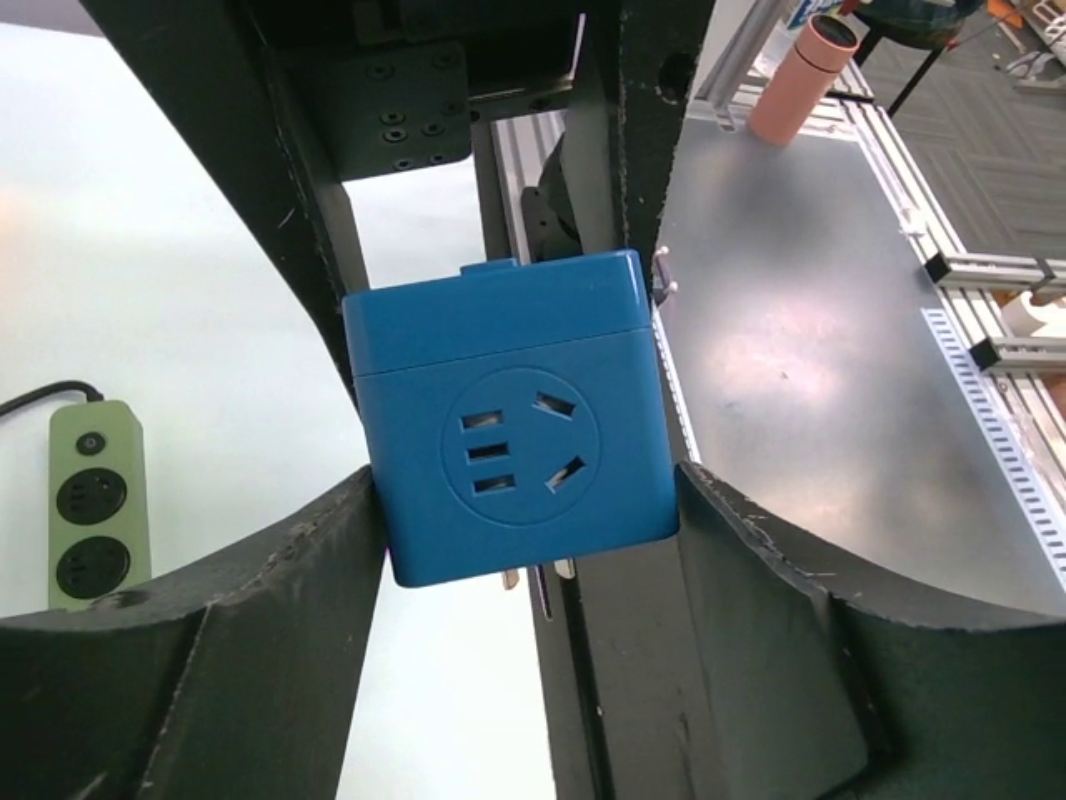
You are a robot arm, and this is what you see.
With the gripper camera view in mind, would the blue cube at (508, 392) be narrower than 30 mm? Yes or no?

No

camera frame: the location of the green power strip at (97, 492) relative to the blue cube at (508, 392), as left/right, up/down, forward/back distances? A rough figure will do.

266 mm to the left, then 56 mm down, then 269 mm forward

